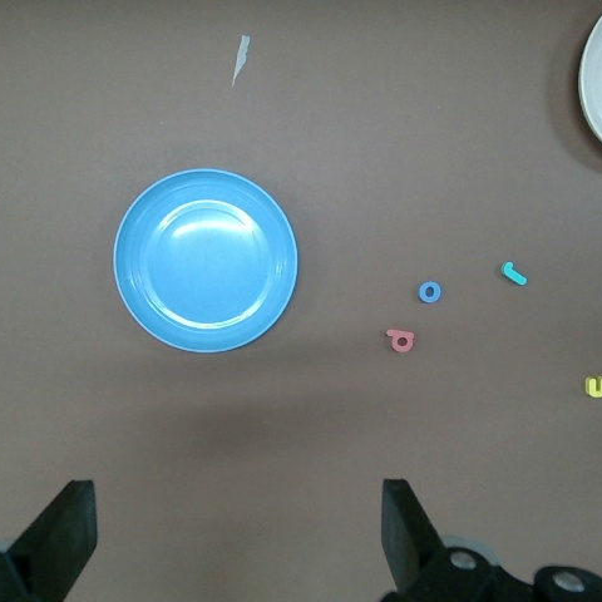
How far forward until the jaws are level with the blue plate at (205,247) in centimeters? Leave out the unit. 38.5
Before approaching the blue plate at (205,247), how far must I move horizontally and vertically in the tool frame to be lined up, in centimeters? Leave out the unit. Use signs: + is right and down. -6.4, -9.4
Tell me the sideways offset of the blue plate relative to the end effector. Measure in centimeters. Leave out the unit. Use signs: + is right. -6.4
